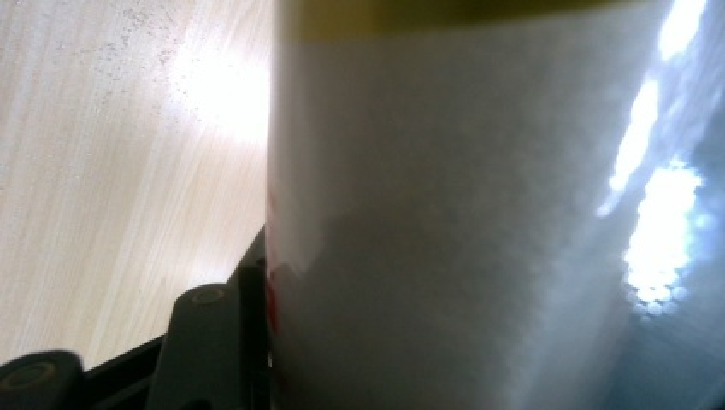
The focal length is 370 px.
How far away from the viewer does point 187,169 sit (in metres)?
0.283

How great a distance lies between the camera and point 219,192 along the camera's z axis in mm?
308

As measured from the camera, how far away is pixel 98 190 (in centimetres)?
20.7

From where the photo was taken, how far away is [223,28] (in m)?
0.253

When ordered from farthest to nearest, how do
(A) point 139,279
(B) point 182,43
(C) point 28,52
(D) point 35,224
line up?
(A) point 139,279 > (B) point 182,43 > (D) point 35,224 > (C) point 28,52

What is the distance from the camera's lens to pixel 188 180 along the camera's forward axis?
11.35 inches

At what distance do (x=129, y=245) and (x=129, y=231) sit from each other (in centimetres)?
1.3

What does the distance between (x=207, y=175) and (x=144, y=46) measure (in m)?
0.119

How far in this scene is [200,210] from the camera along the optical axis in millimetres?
304

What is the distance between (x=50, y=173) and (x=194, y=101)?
0.106 meters

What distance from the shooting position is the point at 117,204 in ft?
0.747

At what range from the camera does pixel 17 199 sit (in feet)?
0.535

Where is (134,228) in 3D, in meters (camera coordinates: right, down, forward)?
(-0.157, 0.016, 0.255)

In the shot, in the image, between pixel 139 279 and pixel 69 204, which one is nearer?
pixel 69 204

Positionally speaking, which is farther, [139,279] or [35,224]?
[139,279]

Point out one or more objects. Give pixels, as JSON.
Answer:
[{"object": "bag", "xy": [477, 222]}]

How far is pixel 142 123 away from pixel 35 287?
0.104m

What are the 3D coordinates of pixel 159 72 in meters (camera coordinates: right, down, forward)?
(-0.117, -0.077, 0.214)
